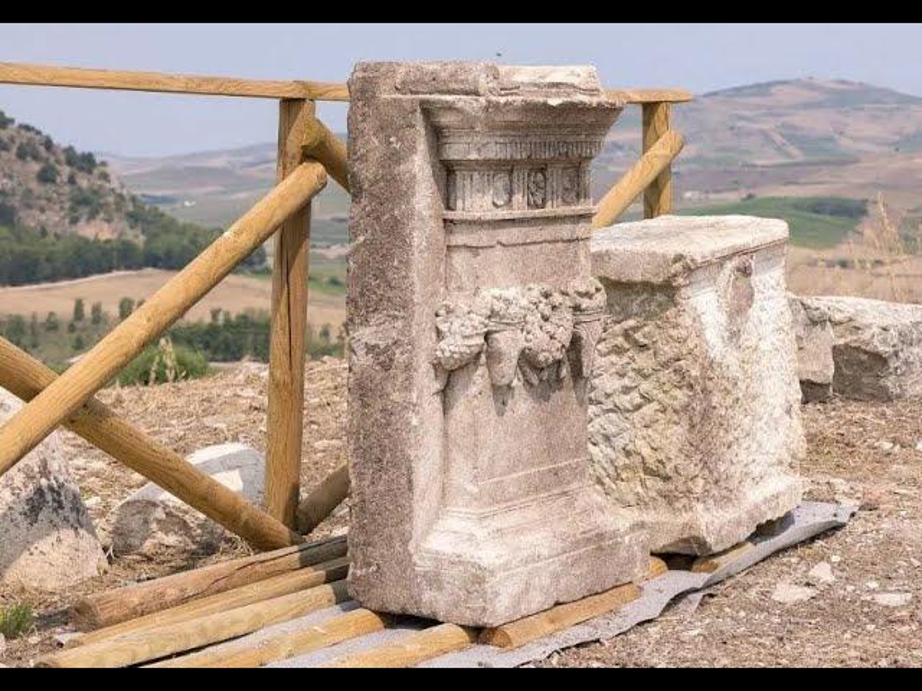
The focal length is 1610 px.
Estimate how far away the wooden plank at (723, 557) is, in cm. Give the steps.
Edges: (691, 570), (754, 547)
Actual span ≈ 26.3 cm
Span in the image = √((754 - 691)² + (570 - 547)²) = 67 px
Distance from the camera = focal length × actual span / span in the image = 1610 × 26.3 / 67 = 632.0 cm
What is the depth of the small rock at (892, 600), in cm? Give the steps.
Edges: (872, 597), (912, 597)
Actual span ≈ 14.8 cm
Span in the image = 912 - 872 = 40 px
Distance from the camera = focal length × actual span / span in the image = 1610 × 14.8 / 40 = 595.7 cm
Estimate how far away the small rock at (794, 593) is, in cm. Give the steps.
Edges: (773, 590), (815, 597)
Actual span ≈ 16.1 cm
Span in the image = √((815 - 773)² + (597 - 590)²) = 43 px
Distance from the camera = focal length × actual span / span in the image = 1610 × 16.1 / 43 = 602.8 cm
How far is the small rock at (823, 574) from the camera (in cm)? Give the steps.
Edges: (807, 575), (834, 575)
Actual span ≈ 10.7 cm
Span in the image = 834 - 807 = 27 px
Distance from the camera = focal length × actual span / span in the image = 1610 × 10.7 / 27 = 638.0 cm
